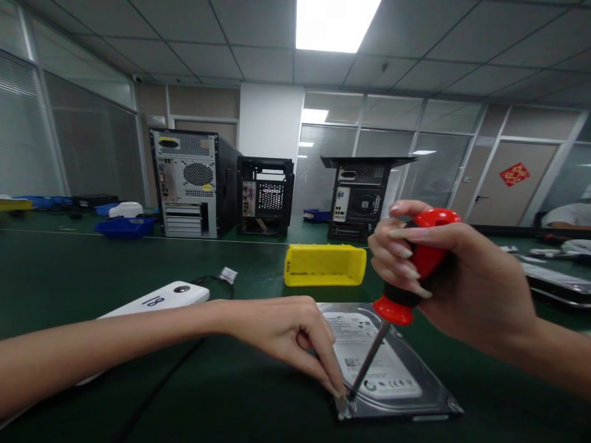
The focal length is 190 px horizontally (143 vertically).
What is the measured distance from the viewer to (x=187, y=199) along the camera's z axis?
1.947ft

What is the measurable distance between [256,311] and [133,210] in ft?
3.320

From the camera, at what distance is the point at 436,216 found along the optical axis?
0.124 metres

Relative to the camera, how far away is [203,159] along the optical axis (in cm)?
55.5

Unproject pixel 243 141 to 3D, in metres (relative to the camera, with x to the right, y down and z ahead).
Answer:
(-0.817, -1.678, 3.005)

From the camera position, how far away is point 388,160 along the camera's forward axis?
0.619 meters

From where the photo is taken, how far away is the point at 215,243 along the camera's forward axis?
653 millimetres

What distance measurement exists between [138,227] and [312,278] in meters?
0.590

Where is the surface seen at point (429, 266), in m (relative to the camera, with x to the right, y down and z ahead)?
(0.082, 0.036, 0.119)

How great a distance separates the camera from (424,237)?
0.356ft

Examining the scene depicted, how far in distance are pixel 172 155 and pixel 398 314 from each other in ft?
2.243

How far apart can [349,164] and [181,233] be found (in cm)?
63.1

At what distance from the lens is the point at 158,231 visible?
63.4cm

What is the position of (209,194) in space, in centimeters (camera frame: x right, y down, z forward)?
(-26.7, -11.4, 59.3)

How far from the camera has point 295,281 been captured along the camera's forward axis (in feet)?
1.175

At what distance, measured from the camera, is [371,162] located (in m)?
0.624
